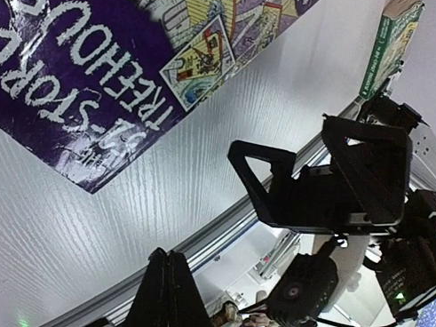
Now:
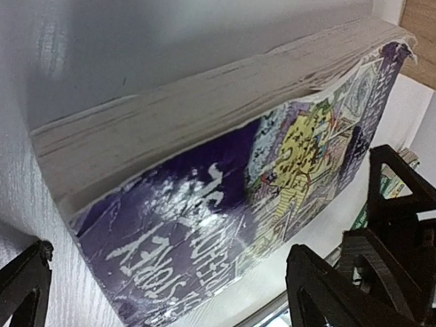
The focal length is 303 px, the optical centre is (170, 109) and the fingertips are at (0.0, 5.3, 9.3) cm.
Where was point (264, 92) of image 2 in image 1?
out of view
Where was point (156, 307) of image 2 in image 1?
[77, 139]
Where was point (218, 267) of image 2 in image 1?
[136, 83]
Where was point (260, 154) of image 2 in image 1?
out of view
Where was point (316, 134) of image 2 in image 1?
out of view
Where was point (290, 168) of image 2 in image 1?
out of view
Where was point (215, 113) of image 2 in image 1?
out of view
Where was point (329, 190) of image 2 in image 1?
[282, 0]
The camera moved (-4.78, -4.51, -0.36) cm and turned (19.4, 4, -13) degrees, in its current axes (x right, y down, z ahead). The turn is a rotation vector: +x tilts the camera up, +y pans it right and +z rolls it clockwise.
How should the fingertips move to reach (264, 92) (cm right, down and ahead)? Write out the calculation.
In image 1: out of view, so can't triangulate
Depth ≈ 8.6 cm
Right of the camera = (x - centre x) × depth / focal length = (264 - 170) × 8.6 / 303 = 2.7 cm
Down from the camera = (y - centre y) × depth / focal length = (92 - 109) × 8.6 / 303 = -0.5 cm
From the fingertips = (right, down, depth) - fingertips = (2.7, -0.5, 8.6) - (0.0, 5.3, 9.3) = (2.7, -5.8, -0.7) cm
Would closing now pinch that exact spot? no
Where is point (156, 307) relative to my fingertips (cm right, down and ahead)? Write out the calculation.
In image 1: (77, 139)
Lens distortion: large, but it has little effect on this depth
Corrected for the turn = (77, 139) rotated by (-19.4, -4, 13) degrees = (27, 224)
Disparity in x = 27 - 156 = -129 px
Pixels from centre = 27 - 170 = -143 px
Depth = (focal length × move right - pixels from centre × move ahead) / disparity = (303 × (-4.78) - (-143) × (-0.36)) / (-129) = (-1448.34 - 51.48) / (-129) = -1499.82 / (-129) = 11.6 cm
Right of the camera ≈ -0.6 cm
Down from the camera ≈ 8.9 cm
From the fingertips = (right, down, depth) - fingertips = (-0.6, 8.9, 11.6) - (0.0, 5.3, 9.3) = (-0.6, 3.6, 2.3) cm
Would closing now pinch that exact spot? no
